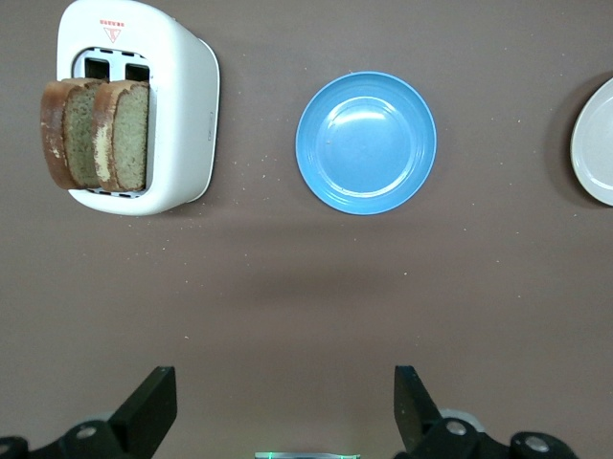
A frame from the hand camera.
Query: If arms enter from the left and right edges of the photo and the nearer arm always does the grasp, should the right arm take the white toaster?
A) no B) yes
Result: A
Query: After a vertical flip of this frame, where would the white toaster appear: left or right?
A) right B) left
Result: B
